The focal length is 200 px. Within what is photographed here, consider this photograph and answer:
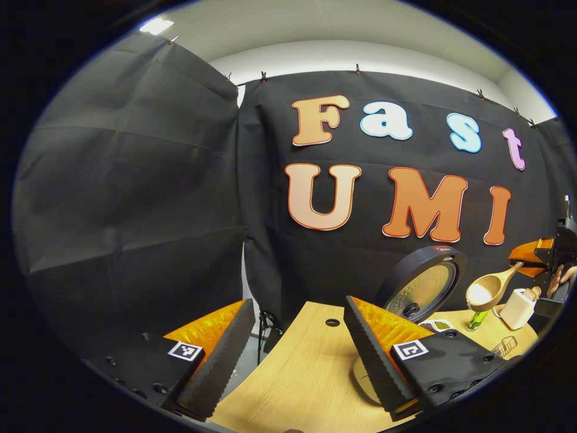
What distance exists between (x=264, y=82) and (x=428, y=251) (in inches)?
48.13

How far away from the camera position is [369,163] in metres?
0.704

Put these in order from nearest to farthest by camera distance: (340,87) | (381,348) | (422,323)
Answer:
(381,348), (422,323), (340,87)

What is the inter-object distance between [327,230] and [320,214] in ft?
0.272

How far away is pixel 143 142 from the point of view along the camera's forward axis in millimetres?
421

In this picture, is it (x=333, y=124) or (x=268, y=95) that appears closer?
(x=333, y=124)

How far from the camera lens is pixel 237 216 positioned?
94.3 centimetres

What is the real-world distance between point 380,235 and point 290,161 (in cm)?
53.7

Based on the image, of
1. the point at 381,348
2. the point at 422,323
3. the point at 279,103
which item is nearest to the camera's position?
the point at 381,348

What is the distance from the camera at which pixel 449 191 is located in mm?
573

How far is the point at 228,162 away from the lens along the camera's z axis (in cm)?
87.1

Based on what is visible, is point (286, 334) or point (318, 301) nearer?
point (286, 334)

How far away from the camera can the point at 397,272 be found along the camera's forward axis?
27.9 cm

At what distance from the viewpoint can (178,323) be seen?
1.708 ft

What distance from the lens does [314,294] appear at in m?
0.907

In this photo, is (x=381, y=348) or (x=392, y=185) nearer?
(x=381, y=348)

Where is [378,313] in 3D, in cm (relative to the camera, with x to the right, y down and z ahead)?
(6.4, 7.9, 11.0)

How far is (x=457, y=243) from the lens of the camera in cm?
57.1

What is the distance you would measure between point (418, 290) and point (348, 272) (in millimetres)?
507

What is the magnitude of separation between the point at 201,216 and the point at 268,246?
17.36 inches

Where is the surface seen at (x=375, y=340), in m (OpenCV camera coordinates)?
(0.048, 0.078, 0.078)

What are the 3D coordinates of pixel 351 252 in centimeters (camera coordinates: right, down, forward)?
(27.0, 17.4, 77.6)

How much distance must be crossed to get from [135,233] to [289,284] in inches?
32.64
